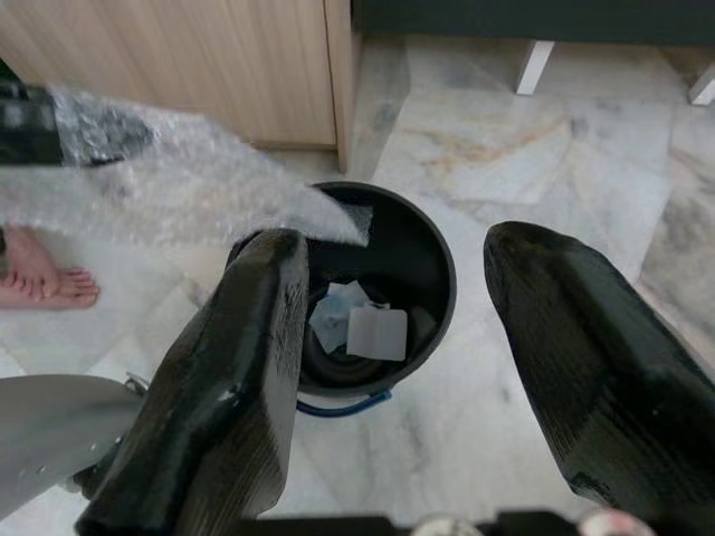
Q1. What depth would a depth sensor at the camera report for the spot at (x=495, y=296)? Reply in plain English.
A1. The distance between the camera and the spot at (x=495, y=296) comes out to 3.9 in.

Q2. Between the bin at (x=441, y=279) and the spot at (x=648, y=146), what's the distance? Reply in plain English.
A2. The straight-line distance between the bin at (x=441, y=279) and the spot at (x=648, y=146) is 27.3 in.

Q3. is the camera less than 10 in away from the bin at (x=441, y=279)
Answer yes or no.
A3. No.

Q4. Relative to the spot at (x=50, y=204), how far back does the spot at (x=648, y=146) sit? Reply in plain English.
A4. The depth of the spot at (x=648, y=146) minus the depth of the spot at (x=50, y=204) comes out to 27.9 in.

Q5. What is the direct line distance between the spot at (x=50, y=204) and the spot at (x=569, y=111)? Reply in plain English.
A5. Between the spot at (x=50, y=204) and the spot at (x=569, y=111), the distance is 41.6 in.

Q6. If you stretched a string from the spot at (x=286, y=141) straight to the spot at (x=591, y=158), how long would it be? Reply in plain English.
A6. Measured point to point, the spot at (x=286, y=141) and the spot at (x=591, y=158) are 25.6 in apart.

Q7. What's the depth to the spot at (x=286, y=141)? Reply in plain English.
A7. By my estimate, the spot at (x=286, y=141) is 35.7 in from the camera.

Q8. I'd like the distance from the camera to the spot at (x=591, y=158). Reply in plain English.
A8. The camera sees the spot at (x=591, y=158) at a depth of 38.1 in.

